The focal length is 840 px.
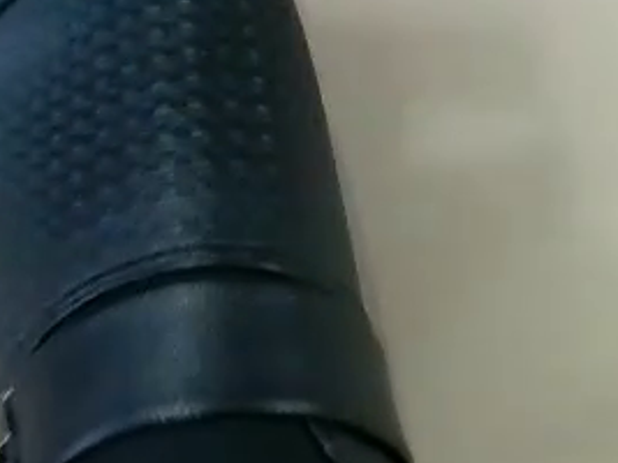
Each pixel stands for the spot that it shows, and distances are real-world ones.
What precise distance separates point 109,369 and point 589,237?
0.131 meters

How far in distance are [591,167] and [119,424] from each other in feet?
0.449

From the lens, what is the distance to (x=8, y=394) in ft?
0.446

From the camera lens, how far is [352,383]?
129 mm

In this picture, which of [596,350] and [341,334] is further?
[596,350]

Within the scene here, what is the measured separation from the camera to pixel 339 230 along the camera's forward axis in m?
0.152

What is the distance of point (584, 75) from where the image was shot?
200mm

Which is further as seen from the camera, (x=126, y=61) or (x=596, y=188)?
(x=596, y=188)

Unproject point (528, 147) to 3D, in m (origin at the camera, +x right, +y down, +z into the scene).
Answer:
(0.053, -0.022, 0.202)

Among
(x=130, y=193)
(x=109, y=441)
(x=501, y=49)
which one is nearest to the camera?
(x=109, y=441)

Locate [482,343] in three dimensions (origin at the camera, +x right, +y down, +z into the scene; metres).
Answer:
(0.044, 0.028, 0.207)

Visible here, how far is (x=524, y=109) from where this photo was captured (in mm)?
201

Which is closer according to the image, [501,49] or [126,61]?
[126,61]

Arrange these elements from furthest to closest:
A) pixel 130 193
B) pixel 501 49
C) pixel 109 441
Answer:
pixel 501 49, pixel 130 193, pixel 109 441

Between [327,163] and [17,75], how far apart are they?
0.063 meters

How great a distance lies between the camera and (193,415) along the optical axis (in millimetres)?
116

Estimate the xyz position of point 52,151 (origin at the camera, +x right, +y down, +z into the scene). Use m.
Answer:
(-0.046, -0.015, 0.147)

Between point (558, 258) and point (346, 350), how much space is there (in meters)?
0.093

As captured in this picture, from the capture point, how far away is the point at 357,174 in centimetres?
20.3

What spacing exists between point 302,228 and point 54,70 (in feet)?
0.187

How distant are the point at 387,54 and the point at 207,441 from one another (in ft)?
0.381

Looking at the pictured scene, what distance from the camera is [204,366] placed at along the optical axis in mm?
120

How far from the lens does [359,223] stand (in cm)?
20.4
